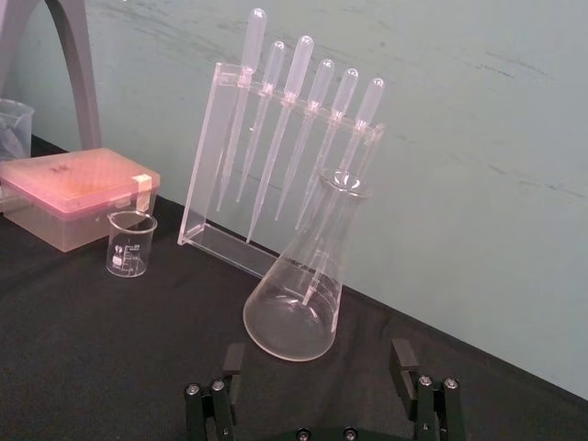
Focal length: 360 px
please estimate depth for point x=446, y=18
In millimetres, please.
524mm from the camera.
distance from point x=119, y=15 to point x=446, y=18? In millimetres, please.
My estimate is 589mm.
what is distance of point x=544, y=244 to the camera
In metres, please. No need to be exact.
It's roughly 0.58m from the lens.
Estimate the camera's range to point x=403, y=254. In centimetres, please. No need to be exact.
Depth: 66cm.
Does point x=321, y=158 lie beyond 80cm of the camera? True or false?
False
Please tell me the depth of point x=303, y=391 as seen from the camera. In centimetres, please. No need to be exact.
Estimated at 28cm.
